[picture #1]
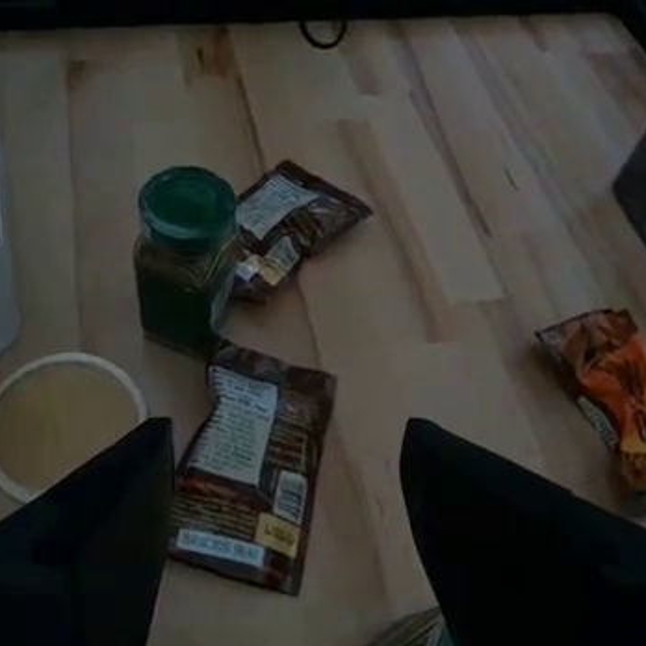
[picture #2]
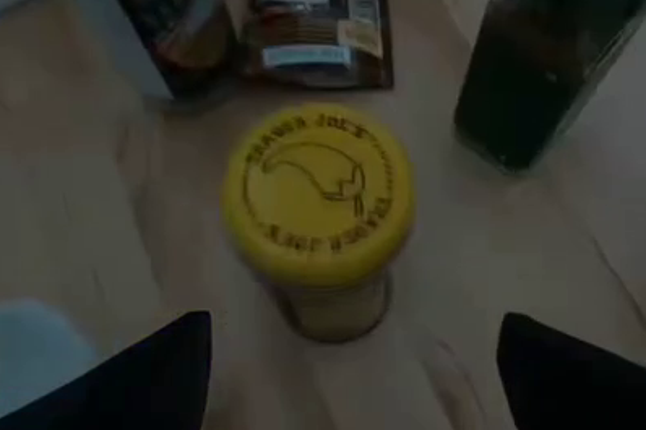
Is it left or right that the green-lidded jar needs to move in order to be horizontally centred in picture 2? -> left
